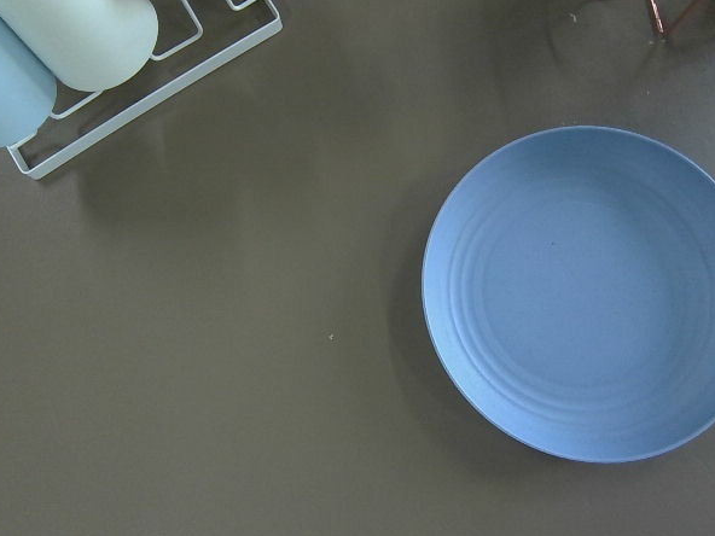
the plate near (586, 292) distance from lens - 0.40 m
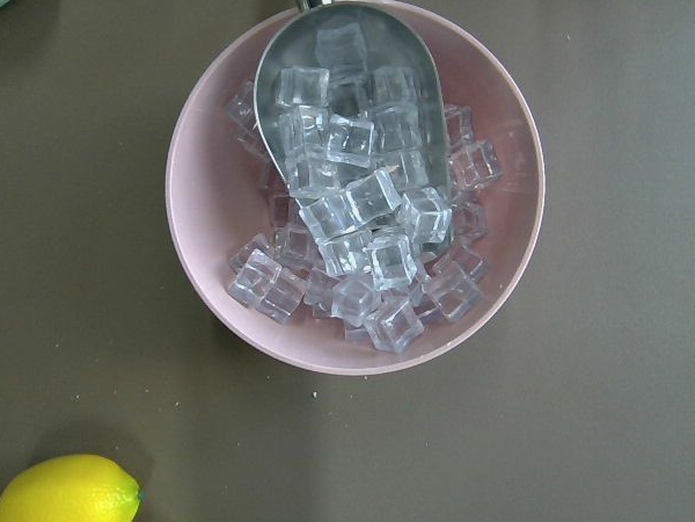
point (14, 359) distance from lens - 0.39 m
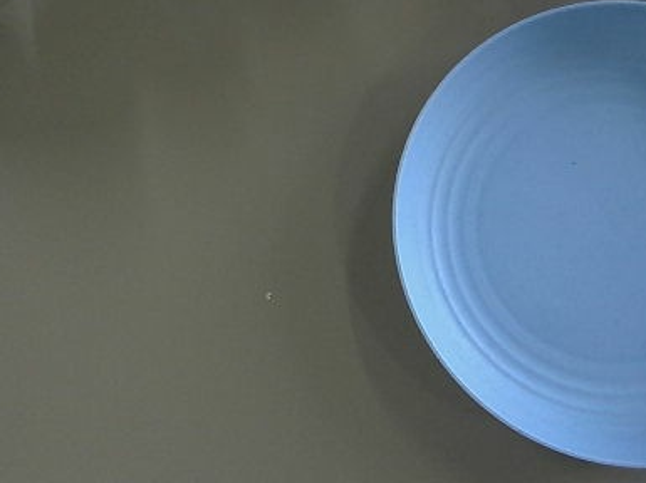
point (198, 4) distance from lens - 0.42 m
